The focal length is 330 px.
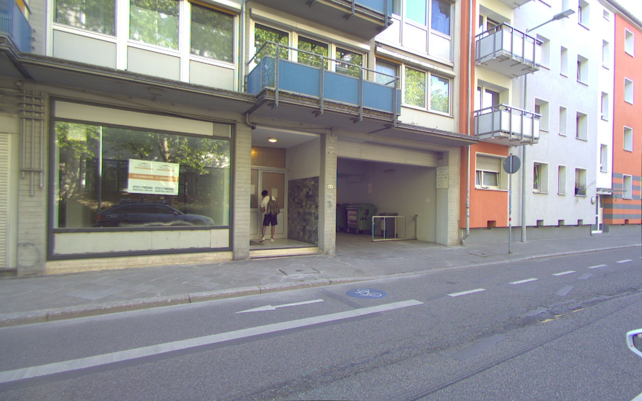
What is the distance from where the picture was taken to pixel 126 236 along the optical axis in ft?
23.3

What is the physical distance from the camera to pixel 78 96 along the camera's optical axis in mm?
6596

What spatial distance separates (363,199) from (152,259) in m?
11.1

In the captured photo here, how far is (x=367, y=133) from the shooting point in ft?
33.5

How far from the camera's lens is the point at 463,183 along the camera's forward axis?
1224 centimetres

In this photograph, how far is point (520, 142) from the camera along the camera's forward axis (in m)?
13.5

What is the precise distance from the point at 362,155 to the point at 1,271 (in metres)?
9.03

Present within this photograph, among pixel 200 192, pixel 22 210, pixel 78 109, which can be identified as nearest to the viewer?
pixel 22 210

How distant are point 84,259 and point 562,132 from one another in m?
19.3

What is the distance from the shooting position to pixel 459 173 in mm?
12367

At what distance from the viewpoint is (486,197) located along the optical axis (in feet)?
42.6

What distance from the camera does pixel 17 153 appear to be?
6.08 metres

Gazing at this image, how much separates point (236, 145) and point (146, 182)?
2.15 m

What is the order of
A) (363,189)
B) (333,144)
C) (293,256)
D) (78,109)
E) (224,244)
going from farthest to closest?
(363,189), (333,144), (293,256), (224,244), (78,109)

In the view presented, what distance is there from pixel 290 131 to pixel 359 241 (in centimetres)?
447

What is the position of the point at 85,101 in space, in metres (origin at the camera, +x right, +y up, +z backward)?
(-4.82, 1.98, -6.68)

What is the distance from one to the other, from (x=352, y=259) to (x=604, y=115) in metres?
18.9

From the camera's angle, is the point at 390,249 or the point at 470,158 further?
the point at 470,158

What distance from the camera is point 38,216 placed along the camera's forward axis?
20.5 feet

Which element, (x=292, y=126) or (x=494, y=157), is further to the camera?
(x=494, y=157)

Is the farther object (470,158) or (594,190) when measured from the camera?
(594,190)

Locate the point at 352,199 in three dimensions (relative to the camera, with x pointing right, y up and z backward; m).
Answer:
(1.55, 0.19, -17.45)

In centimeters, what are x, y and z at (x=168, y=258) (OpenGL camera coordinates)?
(-353, -122, -748)
